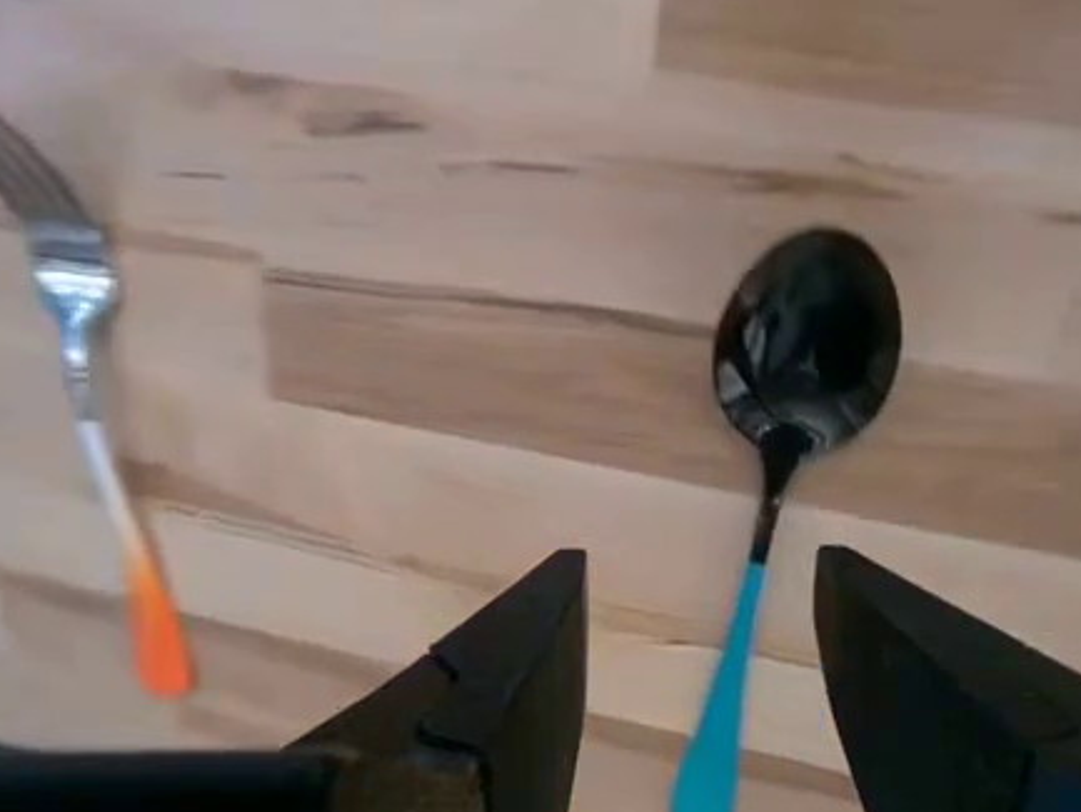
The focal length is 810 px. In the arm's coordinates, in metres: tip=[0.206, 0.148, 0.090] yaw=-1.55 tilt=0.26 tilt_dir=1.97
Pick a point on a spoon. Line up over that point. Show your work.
Spoon: at (810, 326)
Where the gripper would land: (774, 347)
Gap right in the picture ≈ 0.008 m
Gap up in the picture ≈ 0.006 m
Picture right, in the arm's axes = (cos(yaw), sin(yaw)) = (cos(-1.55), sin(-1.55)) = (0.021, -1.000)
Picture up, in the arm's axes = (-sin(yaw), cos(yaw)) = (1.000, 0.021)
Move = gap right × picture right + gap up × picture up = 0.008 × (0.021, -1.000) + 0.006 × (1.000, 0.021) = (0.006, -0.008) m
Goal = tip + move = (0.206, 0.148) + (0.006, -0.008) = (0.212, 0.140) m
Distance to move = √(0.006² + (-0.008)²) = 0.010 m
Already lined up (within 0.02 m)? 0.010 < 0.02, so yes
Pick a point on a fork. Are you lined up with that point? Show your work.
Fork: at (66, 243)
Where the gripper would land: (774, 347)
Gap right in the picture ≈ -0.203 m
Gap up in the picture ≈ 0.014 m
Picture right, in the arm's axes = (cos(yaw), sin(yaw)) = (cos(-1.55), sin(-1.55)) = (0.021, -1.000)
Picture up, in the arm's axes = (-sin(yaw), cos(yaw)) = (1.000, 0.021)
Move = gap right × picture right + gap up × picture up = -0.203 × (0.021, -1.000) + 0.014 × (1.000, 0.021) = (0.010, 0.203) m
Goal = tip + move = (0.206, 0.148) + (0.010, 0.203) = (0.216, 0.351) m
Distance to move = √(0.010² + 0.203²) = 0.203 m
Lined up (within 0.02 m)? 0.203 ≥ 0.02, so no
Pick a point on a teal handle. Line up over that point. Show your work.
Teal handle: at (705, 780)
Where the gripper would land: (774, 347)
Gap right in the picture ≈ -0.011 m
Gap up in the picture ≈ -0.152 m
Picture right, in the arm's axes = (cos(yaw), sin(yaw)) = (cos(-1.55), sin(-1.55)) = (0.021, -1.000)
Picture up, in the arm's axes = (-sin(yaw), cos(yaw)) = (1.000, 0.021)
Move = gap right × picture right + gap up × picture up = -0.011 × (0.021, -1.000) + (-0.152) × (1.000, 0.021) = (-0.152, 0.008) m
Goal = tip + move = (0.206, 0.148) + (-0.152, 0.008) = (0.054, 0.156) m
Distance to move = √((-0.152)² + 0.008²) = 0.152 m
Already lined up (within 0.02 m)? 0.152 ≥ 0.02, so no
